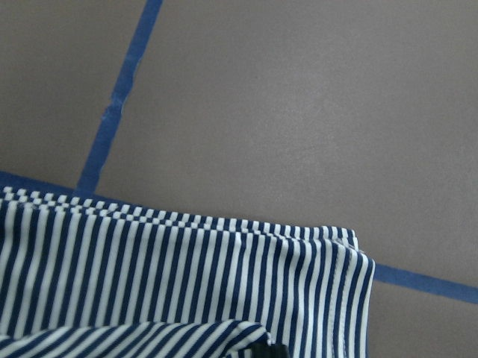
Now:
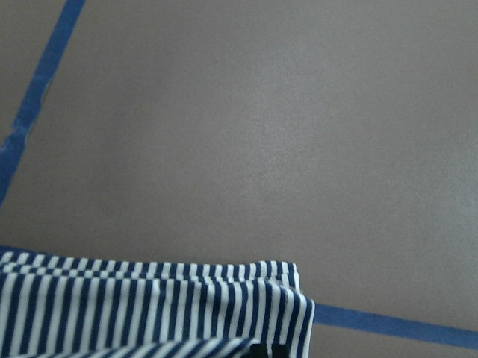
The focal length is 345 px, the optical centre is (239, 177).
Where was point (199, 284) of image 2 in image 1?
[275, 239]
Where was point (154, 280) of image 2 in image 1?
[237, 233]
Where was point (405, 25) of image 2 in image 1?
[453, 16]
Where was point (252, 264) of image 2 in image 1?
[315, 227]
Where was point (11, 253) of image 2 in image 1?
[115, 204]
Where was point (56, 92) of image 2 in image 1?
[144, 71]
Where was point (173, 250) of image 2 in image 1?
[246, 209]
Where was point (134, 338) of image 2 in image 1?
[219, 281]
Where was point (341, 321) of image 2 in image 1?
[395, 280]
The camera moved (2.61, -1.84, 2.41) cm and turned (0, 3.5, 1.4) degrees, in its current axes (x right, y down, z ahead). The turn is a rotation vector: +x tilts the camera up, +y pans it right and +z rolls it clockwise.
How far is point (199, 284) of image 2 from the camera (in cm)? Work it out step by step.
Same point in image 1: (275, 239)
Lens distortion: small
Without the rotation = (275, 239) rotated by (0, -3.5, -1.4) degrees = (255, 238)
Shift in x = 255 - 199 = 56 px
Pixels from centre = 255 - 239 = 16 px
Depth = (focal length × move right - pixels from centre × move ahead) / shift = (345 × 2.61 - 16 × 2.41) / 56 = (900.45 - 38.56) / 56 = 861.89 / 56 = 15.4 cm
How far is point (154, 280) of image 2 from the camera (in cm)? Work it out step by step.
Same point in image 1: (237, 233)
Lens distortion: small
Without the rotation = (237, 233) rotated by (0, -3.5, -1.4) degrees = (217, 233)
Shift in x = 217 - 154 = 63 px
Pixels from centre = 217 - 239 = -22 px
Depth = (focal length × move right - pixels from centre × move ahead) / shift = (345 × 2.61 - (-22) × 2.41) / 63 = (900.45 - (-53.02)) / 63 = 953.47 / 63 = 15.1 cm
